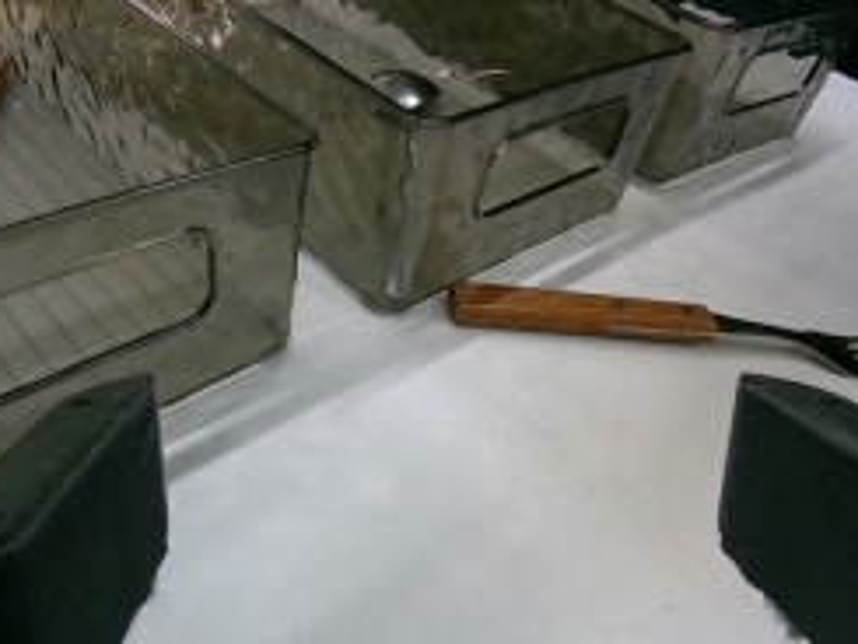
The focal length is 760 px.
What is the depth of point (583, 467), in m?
0.23
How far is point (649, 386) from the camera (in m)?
0.27
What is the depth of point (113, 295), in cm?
25.3
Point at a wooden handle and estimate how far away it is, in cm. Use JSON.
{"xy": [495, 306], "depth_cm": 26.9}
